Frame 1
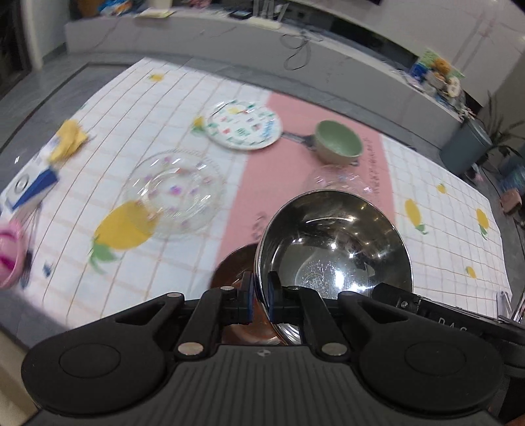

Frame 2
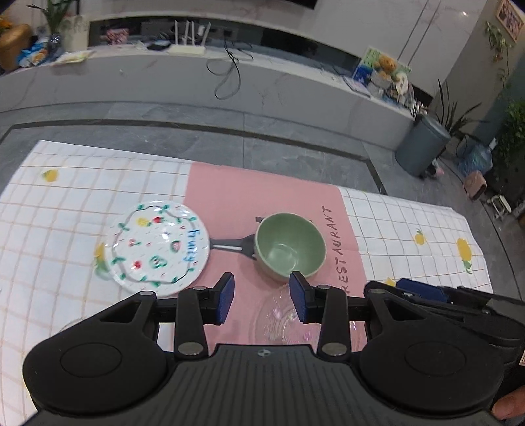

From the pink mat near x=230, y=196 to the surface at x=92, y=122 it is 1.110m.
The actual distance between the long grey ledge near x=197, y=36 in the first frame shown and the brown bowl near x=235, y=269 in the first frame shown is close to 1.483m.
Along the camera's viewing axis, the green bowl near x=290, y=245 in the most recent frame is 0.346m out.
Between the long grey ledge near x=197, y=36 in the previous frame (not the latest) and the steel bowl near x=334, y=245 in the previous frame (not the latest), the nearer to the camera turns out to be the steel bowl.
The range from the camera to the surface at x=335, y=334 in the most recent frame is 0.066m.
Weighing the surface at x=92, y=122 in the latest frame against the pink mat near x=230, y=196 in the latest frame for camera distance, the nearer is the pink mat near x=230, y=196 in the latest frame.
